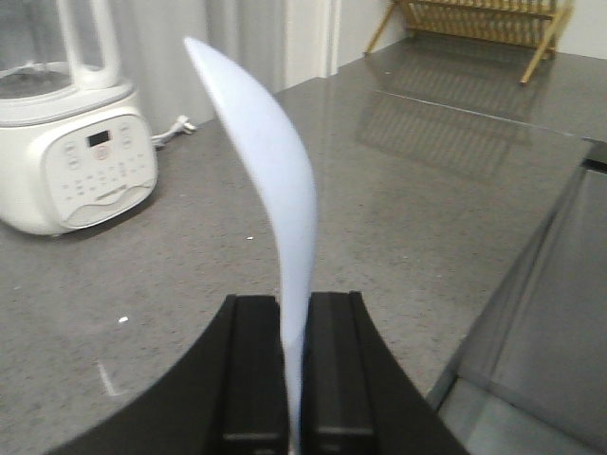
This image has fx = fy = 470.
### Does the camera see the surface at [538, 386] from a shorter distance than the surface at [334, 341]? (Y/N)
N

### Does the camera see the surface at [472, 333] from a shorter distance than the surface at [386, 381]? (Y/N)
N

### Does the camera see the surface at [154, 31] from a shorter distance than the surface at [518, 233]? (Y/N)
N

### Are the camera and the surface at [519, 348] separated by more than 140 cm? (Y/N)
N

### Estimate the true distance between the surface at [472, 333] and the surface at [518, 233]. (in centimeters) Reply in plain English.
As the crow flies, the surface at [472, 333] to the surface at [518, 233] is 20.9 cm.

